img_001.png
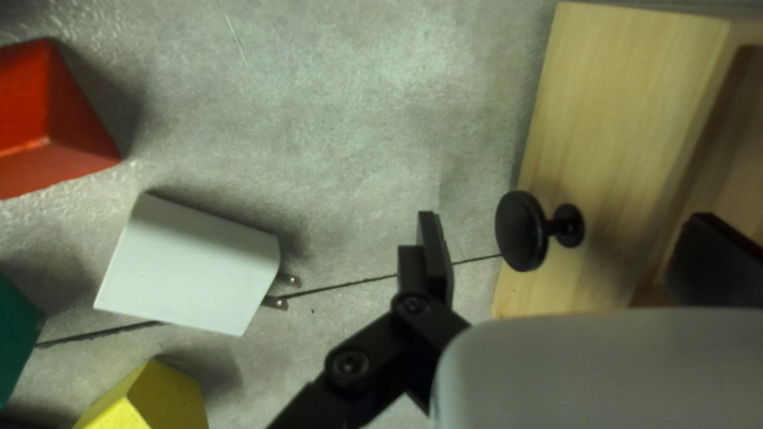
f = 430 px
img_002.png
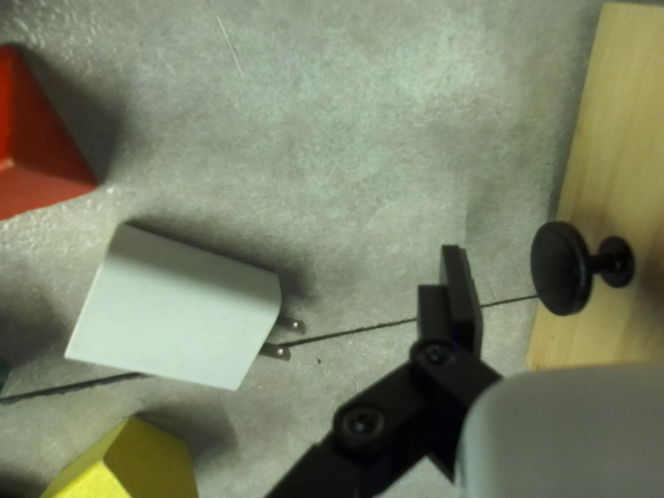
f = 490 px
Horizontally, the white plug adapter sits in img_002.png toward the left.
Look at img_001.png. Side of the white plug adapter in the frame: left.
